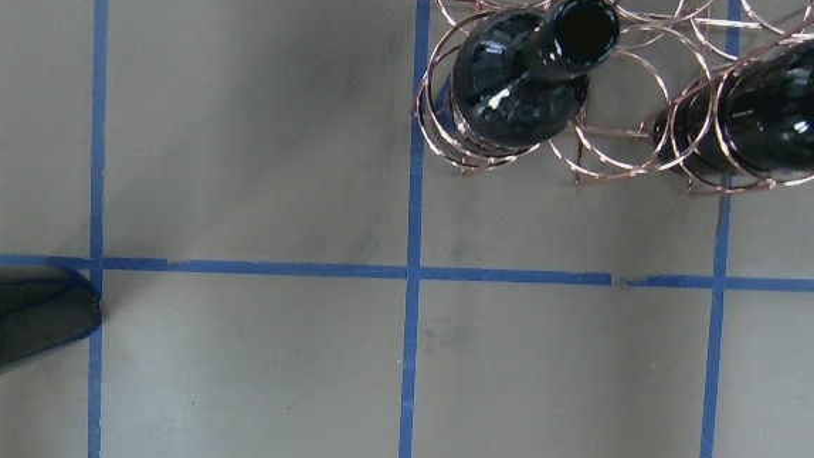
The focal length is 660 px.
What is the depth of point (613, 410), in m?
0.516
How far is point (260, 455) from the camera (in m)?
0.518
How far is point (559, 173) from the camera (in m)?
0.503
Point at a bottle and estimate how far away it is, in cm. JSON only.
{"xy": [522, 65], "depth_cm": 30.7}
